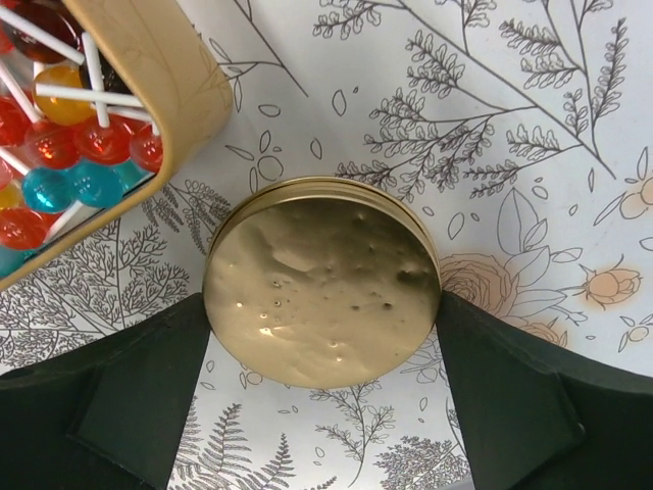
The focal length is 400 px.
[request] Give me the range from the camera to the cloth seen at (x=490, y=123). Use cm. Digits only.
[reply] 12.0
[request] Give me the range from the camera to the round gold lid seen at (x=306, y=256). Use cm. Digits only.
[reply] 13.0
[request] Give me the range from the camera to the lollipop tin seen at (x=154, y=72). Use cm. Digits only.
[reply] 7.4
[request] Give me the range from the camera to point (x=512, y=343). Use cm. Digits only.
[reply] 9.4
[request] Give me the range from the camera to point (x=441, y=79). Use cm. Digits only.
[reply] 11.4
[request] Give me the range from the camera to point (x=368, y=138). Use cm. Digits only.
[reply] 12.2
